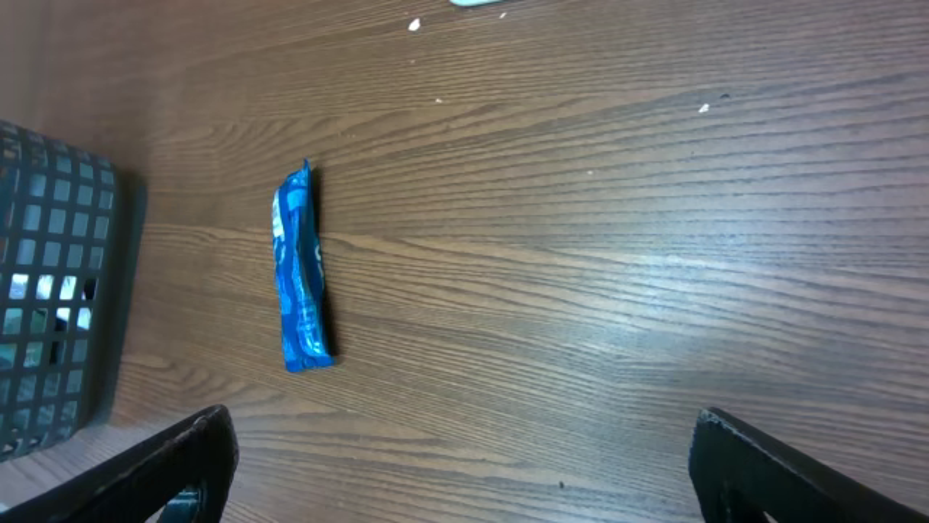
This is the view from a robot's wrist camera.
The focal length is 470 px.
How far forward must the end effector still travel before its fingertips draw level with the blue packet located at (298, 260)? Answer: 32.1 centimetres
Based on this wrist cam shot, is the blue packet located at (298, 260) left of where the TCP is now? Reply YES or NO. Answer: YES
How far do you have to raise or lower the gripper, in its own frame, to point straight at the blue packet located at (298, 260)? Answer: down: 11.0 centimetres
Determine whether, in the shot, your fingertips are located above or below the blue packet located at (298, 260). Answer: below
